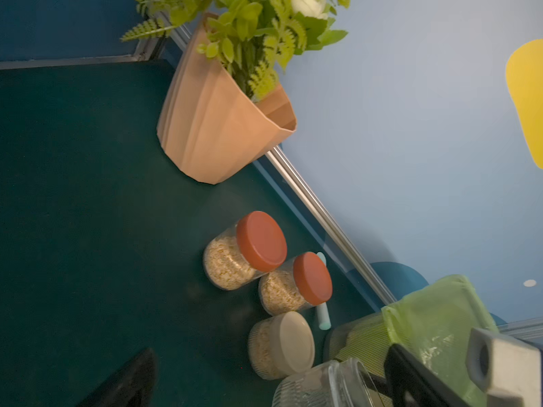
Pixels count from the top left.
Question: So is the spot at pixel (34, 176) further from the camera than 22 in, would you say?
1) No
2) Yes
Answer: 1)

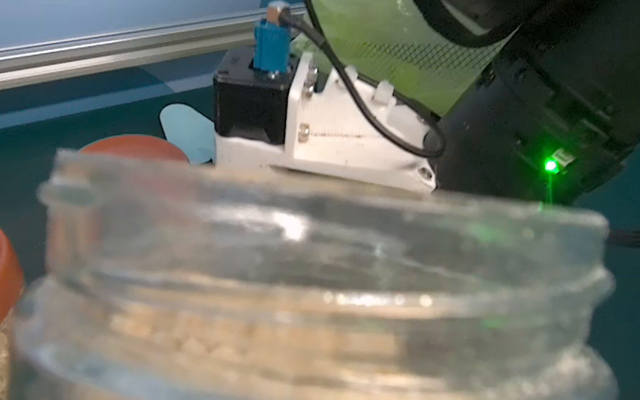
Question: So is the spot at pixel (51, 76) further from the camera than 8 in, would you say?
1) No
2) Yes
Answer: 2)

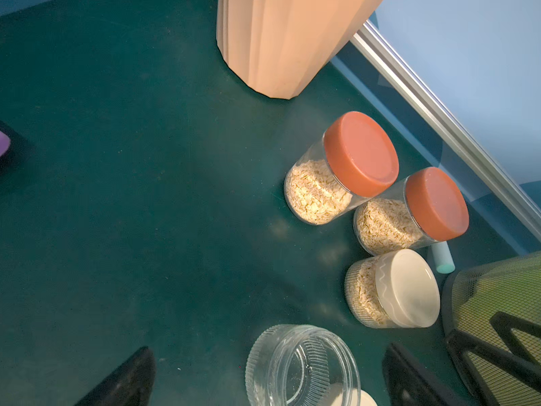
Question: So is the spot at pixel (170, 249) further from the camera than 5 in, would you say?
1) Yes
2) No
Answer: 1)

